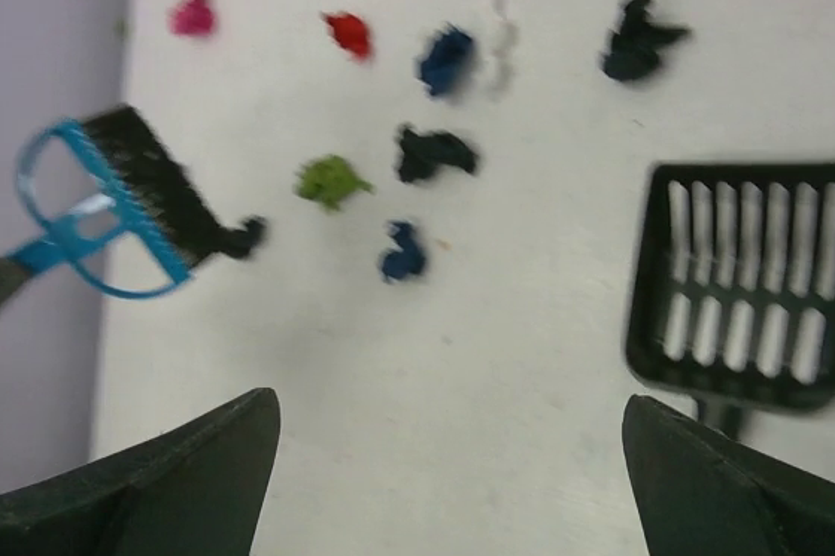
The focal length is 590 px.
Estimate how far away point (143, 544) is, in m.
0.09
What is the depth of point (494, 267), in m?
0.39
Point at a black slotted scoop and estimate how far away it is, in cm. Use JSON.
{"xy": [752, 248], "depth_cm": 28.8}
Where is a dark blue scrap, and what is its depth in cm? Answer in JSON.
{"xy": [440, 69], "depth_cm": 39.6}
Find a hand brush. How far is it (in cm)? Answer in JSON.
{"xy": [145, 188], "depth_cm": 33.2}
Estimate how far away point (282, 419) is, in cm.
51.0
